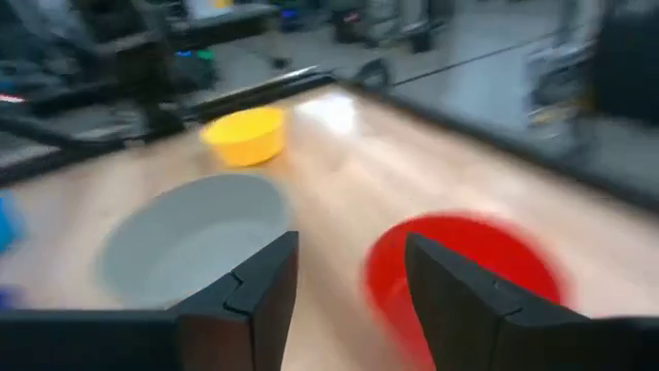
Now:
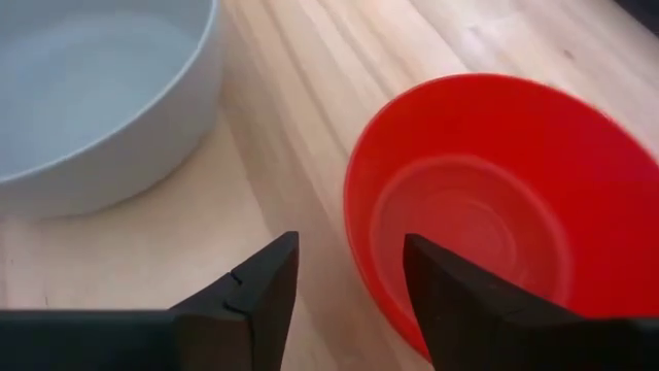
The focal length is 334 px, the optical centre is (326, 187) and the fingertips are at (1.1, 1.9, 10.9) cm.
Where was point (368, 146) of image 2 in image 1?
[373, 261]
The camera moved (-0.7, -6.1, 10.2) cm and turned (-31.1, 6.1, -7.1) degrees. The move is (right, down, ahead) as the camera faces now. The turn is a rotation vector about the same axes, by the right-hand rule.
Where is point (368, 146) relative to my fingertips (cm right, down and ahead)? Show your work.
Match in image 1: (373, 261)
Lens distortion: small
Without the rotation = (373, 261) rotated by (31.1, -6.1, 7.1) degrees = (339, 78)
Disparity in y = 78 - 146 = -68 px
Pixels from centre = 78 - 187 = -109 px
Depth = (focal length * move down - pixels from centre * move ahead) / disparity = (334 * (-6.1) - (-109) * 10.2) / (-68) = (-2037.4 - (-1111.8)) / (-68) = -925.6 / (-68) = 13.6 cm
Right of the camera = (x - centre x) * depth / focal length = (368 - 326) * 13.6 / 334 = 1.7 cm
Down from the camera = (y - centre y) * depth / focal length = (146 - 187) * 13.6 / 334 = -1.7 cm
From the fingertips = (right, down, depth) - fingertips = (1.7, -1.7, 13.6) - (1.1, 1.9, 10.9) = (0.6, -3.6, 2.7) cm
Between the fingers? no
